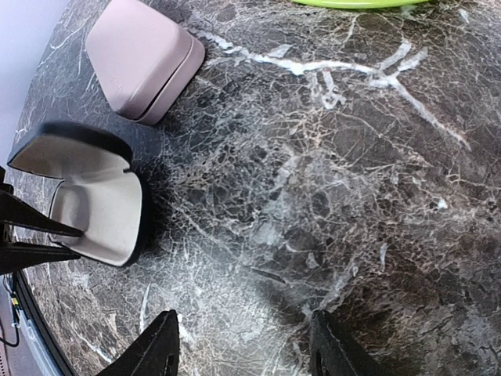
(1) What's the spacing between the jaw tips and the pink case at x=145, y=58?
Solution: Roughly 6.0 inches.
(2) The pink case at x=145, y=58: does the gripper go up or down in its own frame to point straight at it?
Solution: Up.
